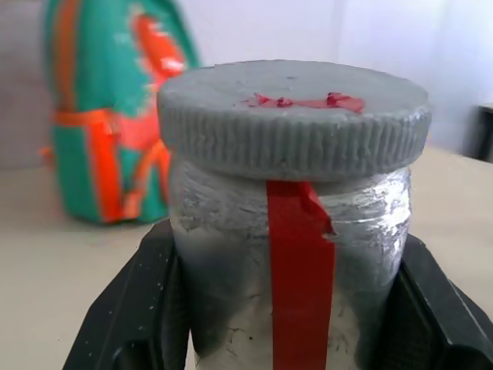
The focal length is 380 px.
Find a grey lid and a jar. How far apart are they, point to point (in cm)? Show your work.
Grey lid: pixel (291, 115), depth ≈ 5.5 cm
Jar: pixel (294, 288), depth ≈ 6.2 cm
Difference across the image ≈ 2.7 cm
Depth difference = 6.2 − 5.5 = 0.7 cm
Straight-line distance = √(difference across the image² + depth difference²) = √(2.7² + 0.7²) = 2.8 cm
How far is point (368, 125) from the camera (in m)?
0.055
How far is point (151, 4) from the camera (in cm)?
39.4
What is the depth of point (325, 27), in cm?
70.3
